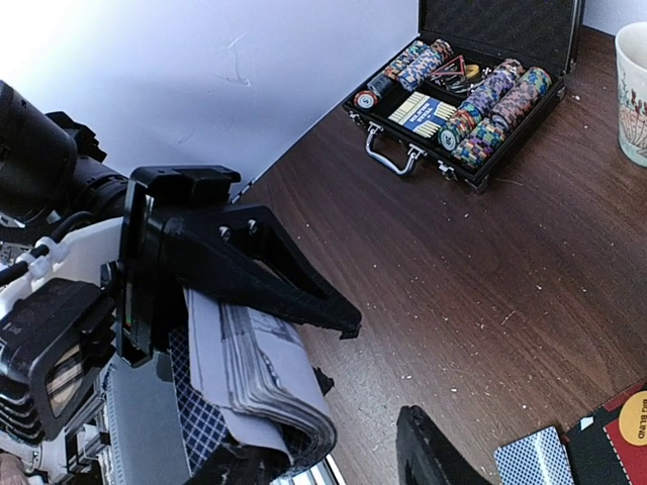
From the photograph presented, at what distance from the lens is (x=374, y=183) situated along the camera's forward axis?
18.89 inches

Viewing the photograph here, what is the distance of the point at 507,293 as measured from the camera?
1.023ft

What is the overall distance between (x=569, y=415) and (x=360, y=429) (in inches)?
8.41

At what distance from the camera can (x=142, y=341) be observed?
0.439ft

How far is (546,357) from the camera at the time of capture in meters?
0.262

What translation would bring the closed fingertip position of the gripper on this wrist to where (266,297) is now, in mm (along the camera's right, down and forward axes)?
(-23, -35, 27)

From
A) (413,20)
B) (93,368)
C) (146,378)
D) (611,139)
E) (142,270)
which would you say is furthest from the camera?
(413,20)

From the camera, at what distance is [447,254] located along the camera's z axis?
0.371 metres

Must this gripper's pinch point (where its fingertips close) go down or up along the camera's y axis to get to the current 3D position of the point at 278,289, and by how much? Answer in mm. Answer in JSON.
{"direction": "up", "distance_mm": 37}

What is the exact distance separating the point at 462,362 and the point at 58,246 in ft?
1.092

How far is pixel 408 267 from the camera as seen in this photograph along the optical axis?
0.390 meters

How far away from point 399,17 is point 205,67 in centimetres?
41.4

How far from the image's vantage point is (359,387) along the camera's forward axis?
0.355 meters

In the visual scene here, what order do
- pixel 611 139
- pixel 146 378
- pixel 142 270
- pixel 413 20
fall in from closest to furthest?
pixel 142 270, pixel 611 139, pixel 146 378, pixel 413 20

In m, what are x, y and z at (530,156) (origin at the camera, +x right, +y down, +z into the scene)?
(0.244, -0.102, 0.359)

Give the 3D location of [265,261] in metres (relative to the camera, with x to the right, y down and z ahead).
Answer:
(-0.030, 0.010, 0.161)

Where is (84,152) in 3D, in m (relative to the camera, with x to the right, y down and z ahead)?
(-0.166, -0.060, 0.188)

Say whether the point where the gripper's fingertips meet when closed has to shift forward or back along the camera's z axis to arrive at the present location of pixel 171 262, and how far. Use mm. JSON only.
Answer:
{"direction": "forward", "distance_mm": 25}

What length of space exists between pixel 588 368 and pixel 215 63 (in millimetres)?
692

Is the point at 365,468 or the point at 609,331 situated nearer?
the point at 609,331

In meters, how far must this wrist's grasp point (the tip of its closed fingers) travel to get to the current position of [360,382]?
0.286

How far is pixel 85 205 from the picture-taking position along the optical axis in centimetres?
14.9

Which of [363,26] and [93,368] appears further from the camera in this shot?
[363,26]

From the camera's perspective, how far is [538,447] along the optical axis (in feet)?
0.731

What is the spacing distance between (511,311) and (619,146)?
24.4 cm

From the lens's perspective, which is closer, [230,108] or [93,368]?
[93,368]

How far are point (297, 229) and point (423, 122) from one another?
0.800 ft
